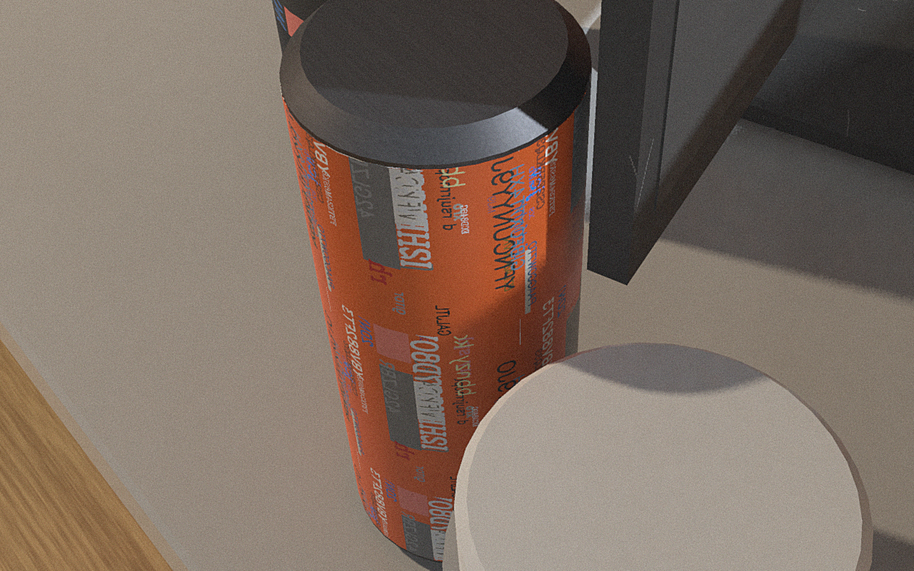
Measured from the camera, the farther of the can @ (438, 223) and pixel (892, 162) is pixel (892, 162).
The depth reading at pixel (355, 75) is 19.6 cm.
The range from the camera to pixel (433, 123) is 18.7 cm.
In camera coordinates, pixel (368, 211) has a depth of 19.8 cm.
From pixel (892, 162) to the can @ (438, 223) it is 21.8 cm.
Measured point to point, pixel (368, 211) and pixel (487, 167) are 2.2 cm apart.
